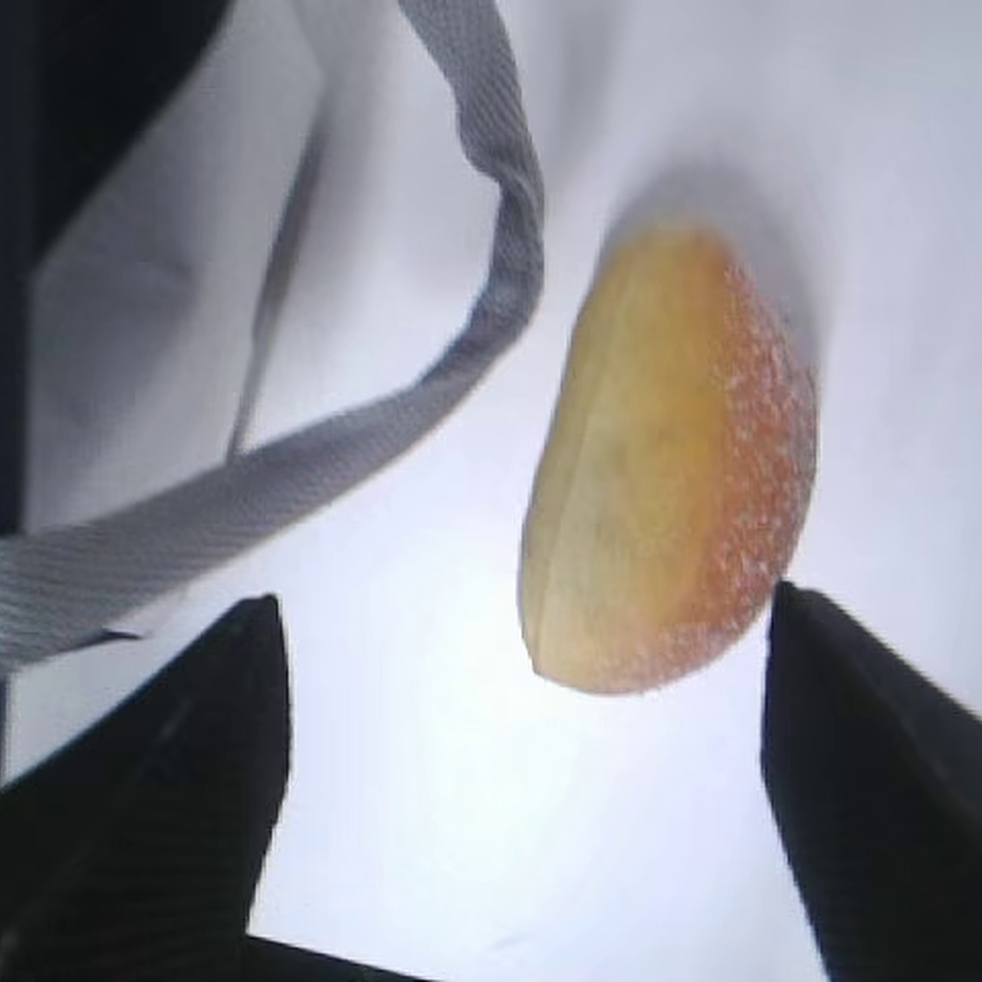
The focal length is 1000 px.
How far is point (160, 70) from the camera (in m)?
0.245
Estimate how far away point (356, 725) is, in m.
0.315
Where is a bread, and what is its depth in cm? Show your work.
Position in the image: (672, 461)
Endpoints: (618, 694), (736, 249)
Size in pixels = sqrt((736 - 618)^2 + (694 - 249)^2) = 460 px
Real size: about 10.6 cm
Depth = focal length * real size / size in pixels = 1000 * 10.6 / 460 = 23.0 cm
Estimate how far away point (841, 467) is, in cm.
26.9
